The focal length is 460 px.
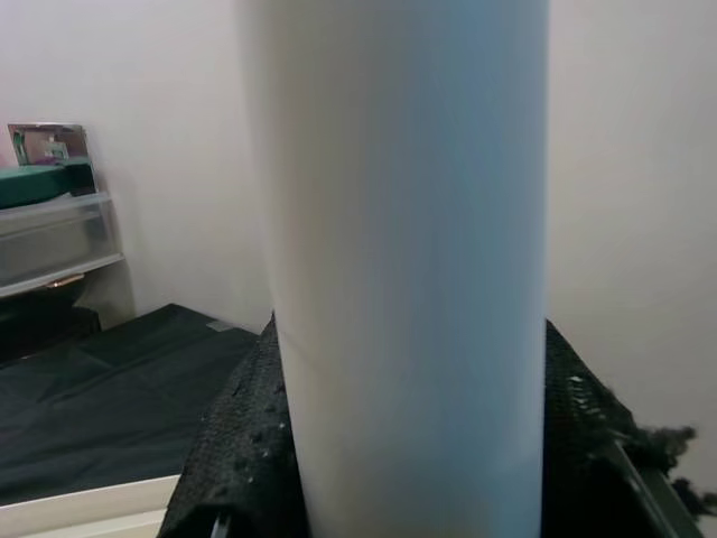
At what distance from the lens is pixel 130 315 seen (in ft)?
3.11

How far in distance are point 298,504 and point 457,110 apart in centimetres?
5.5

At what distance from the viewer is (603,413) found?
0.06 meters

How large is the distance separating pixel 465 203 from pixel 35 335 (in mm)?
1059

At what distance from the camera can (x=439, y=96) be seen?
55mm

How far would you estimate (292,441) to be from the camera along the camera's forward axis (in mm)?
61

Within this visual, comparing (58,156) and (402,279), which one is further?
(58,156)

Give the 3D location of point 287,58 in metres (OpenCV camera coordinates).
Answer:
(-0.009, -0.026, 0.057)

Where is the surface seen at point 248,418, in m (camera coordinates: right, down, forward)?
(-0.016, 0.021, 0.062)

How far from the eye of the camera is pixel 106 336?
890 millimetres

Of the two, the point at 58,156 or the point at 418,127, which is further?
the point at 58,156

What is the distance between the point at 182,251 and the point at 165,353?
7.86 inches

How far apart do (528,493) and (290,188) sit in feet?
0.17

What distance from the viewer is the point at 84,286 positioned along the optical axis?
0.92 m

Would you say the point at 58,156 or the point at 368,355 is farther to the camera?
the point at 58,156

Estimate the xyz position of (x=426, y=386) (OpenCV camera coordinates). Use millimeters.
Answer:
(8, 16, 58)

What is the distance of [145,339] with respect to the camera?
2.882 feet

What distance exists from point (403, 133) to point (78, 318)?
1042mm

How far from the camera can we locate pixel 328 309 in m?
0.06

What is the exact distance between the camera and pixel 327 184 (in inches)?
2.29

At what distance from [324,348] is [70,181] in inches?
37.61
